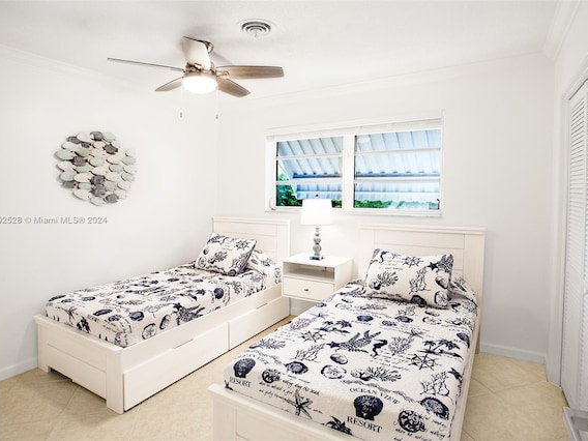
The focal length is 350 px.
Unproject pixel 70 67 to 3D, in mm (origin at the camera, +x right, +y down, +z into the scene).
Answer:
(-1865, -1279, 2961)

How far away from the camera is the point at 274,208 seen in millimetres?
4045

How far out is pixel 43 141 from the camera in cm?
283

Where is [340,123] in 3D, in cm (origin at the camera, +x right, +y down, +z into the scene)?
(47, -99, 352)

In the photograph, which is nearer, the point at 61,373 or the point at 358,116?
the point at 61,373

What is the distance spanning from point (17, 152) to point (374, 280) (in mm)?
2880

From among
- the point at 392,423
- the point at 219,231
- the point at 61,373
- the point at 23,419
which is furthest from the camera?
the point at 219,231

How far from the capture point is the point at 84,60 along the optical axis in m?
2.87

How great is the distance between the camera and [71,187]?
299 cm

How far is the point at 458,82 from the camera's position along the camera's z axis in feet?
9.72

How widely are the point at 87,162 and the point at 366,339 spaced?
9.06 feet

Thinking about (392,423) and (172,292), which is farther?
(172,292)

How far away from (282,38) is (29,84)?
1.99 m

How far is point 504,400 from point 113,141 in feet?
12.4

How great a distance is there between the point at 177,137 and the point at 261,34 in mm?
1920

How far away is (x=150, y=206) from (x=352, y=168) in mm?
2147

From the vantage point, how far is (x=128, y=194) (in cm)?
345

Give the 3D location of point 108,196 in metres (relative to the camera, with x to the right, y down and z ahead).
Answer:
(-1.71, -0.22, 3.24)

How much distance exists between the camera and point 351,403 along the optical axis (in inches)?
54.9

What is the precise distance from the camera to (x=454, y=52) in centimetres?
265

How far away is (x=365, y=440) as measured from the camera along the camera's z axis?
53.4 inches

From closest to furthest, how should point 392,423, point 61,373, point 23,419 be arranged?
point 392,423 < point 23,419 < point 61,373

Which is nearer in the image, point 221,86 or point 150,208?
point 221,86
